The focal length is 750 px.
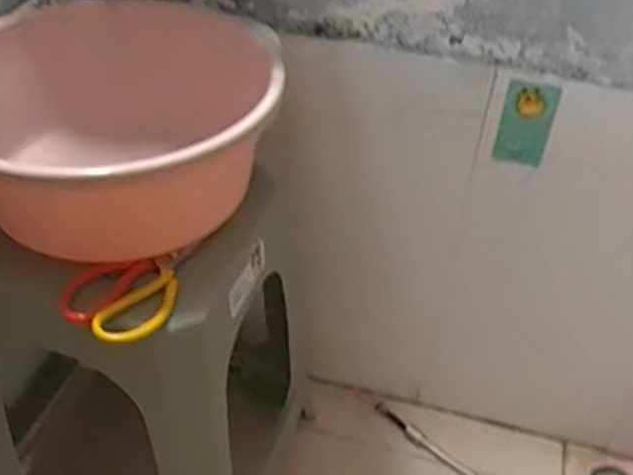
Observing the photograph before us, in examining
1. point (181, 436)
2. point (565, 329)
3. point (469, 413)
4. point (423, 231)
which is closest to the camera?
point (181, 436)

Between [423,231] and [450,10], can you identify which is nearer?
[450,10]

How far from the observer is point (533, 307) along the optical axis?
1110 mm

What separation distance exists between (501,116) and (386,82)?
13.9cm

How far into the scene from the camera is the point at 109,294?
70.3 centimetres

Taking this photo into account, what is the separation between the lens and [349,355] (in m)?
1.187

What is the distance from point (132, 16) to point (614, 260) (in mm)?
695

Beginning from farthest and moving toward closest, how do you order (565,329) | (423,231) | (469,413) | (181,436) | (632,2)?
1. (469,413)
2. (565,329)
3. (423,231)
4. (181,436)
5. (632,2)

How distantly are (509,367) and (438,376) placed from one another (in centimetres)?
11.2

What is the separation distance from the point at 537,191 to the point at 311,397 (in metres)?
0.509

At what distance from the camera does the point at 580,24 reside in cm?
80.8

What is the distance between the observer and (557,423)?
47.99 inches

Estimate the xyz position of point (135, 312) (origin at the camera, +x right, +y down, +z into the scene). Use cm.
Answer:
(-16.9, 7.0, 69.1)

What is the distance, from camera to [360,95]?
877 millimetres

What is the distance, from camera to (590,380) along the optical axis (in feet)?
3.818

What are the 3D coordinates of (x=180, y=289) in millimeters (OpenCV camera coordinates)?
(-136, 52, 741)

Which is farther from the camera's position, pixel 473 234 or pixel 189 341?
pixel 473 234

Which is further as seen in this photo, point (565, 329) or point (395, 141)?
point (565, 329)

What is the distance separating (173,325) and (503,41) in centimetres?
47.8

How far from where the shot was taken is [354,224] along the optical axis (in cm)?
99.9

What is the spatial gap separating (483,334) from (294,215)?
389 millimetres

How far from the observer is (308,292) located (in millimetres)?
1090

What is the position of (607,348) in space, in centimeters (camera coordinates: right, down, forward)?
(43.6, 16.6, 112.0)
